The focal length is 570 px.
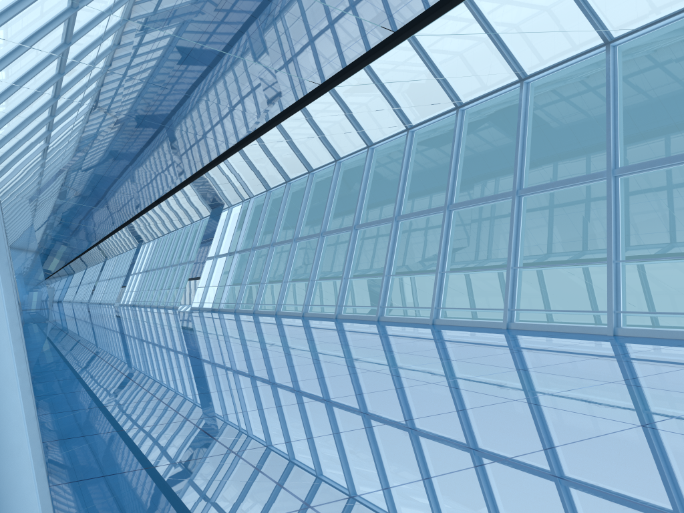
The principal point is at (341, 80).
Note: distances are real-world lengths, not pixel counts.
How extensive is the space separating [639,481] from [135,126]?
10404 millimetres

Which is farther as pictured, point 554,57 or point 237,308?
point 237,308

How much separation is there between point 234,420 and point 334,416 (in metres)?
0.66

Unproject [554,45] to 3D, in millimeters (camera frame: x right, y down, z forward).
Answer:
(3338, -543, 8902)

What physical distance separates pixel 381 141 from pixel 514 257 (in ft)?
20.7

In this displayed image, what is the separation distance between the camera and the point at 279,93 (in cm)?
873

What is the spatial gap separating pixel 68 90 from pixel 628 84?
58.7m

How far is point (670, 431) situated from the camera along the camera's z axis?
300 cm

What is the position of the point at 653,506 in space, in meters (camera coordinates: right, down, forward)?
(1.14, 1.56, 2.06)

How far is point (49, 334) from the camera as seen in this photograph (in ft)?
43.5

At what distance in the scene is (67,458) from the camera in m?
3.03

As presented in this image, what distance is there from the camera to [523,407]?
3.69m

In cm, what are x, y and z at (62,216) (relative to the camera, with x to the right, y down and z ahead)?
(-1186, 579, 2400)

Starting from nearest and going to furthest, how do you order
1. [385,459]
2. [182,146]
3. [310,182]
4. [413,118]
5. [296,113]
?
1. [385,459]
2. [296,113]
3. [182,146]
4. [413,118]
5. [310,182]

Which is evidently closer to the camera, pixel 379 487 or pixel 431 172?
pixel 379 487

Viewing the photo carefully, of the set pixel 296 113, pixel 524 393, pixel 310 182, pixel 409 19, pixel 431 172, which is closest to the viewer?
pixel 524 393

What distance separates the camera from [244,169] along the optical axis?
15136mm

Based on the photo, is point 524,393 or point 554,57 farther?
point 554,57

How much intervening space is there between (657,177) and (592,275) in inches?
494

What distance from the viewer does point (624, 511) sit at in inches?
79.9

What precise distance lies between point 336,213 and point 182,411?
36.2 meters

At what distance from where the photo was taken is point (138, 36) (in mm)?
7581

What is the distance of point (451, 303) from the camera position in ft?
139
